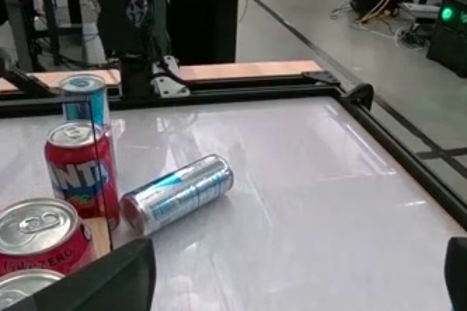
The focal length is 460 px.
Should I tell a person facing the camera to turn to their left from the silver-blue can seen at 184,189 to find the silver-topped can seen at 13,287? no
Were the photo printed and hung upside down on a wall, which of the silver-topped can seen at 13,287 or the silver-blue can seen at 184,189 would be seen nearer the ceiling? the silver-topped can
After rotating the picture a whole turn, is the silver-topped can seen at 13,287 on the right or left of the silver-blue can seen at 184,189? left
If an ultrasonic sensor beside the lens pinged both, which echo would return first: the silver-blue can seen at 184,189 or the silver-topped can seen at 13,287? the silver-topped can
If the silver-topped can seen at 13,287 and the silver-blue can seen at 184,189 swapped places, would the silver-topped can seen at 13,287 look smaller to the camera afterward? yes
